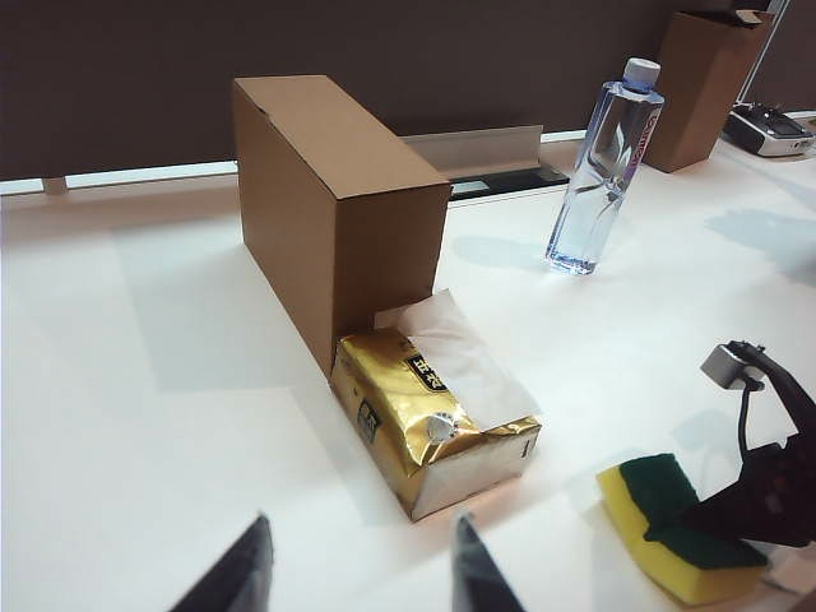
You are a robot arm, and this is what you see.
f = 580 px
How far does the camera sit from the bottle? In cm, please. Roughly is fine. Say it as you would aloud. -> fifty-seven centimetres
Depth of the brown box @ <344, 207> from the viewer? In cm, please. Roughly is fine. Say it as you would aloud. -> thirty-eight centimetres
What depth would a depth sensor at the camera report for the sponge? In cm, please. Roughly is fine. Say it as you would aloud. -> thirty-seven centimetres
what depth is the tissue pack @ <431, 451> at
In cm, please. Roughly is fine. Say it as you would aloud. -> thirty-seven centimetres
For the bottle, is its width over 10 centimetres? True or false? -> false
